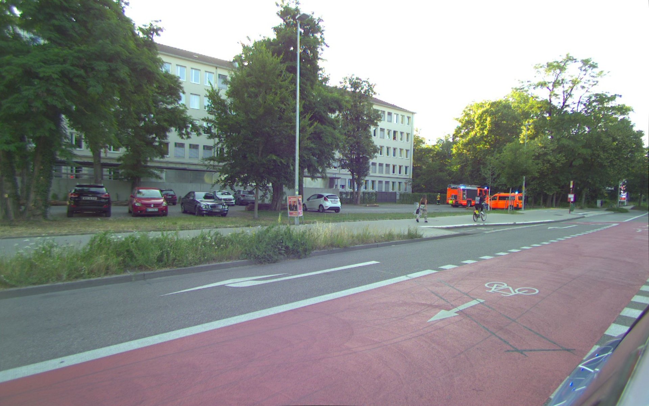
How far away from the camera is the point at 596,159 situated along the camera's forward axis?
46335 millimetres

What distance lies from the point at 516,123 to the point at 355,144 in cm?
3170

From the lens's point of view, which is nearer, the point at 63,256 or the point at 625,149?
the point at 63,256

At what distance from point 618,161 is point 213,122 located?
52612mm

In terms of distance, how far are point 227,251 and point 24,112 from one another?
8.29 meters

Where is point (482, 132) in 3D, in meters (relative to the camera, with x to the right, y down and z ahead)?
(28.48, -11.23, 58.87)

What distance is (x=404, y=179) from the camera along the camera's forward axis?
66.9 metres

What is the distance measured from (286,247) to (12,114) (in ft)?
35.8

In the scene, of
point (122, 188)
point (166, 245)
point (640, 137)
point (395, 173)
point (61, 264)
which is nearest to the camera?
point (61, 264)

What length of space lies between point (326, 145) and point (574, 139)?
38458 mm

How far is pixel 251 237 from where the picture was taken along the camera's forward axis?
8498 mm

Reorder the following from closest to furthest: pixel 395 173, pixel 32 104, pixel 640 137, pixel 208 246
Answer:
pixel 208 246
pixel 32 104
pixel 640 137
pixel 395 173

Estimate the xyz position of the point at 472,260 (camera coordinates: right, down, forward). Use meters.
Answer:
(3.76, 1.45, 8.31)

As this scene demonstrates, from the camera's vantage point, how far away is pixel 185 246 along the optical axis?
7.05m

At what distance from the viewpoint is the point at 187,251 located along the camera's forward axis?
745cm

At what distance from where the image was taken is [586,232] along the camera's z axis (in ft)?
49.9

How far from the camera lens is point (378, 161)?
207 ft

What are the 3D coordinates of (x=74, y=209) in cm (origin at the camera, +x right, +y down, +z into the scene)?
(-1179, 50, 1613)

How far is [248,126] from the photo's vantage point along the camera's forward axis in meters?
16.9

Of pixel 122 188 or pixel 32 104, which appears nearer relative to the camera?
pixel 32 104

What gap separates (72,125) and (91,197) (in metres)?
3.95

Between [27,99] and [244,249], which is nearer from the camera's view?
[244,249]

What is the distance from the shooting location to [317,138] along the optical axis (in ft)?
78.9
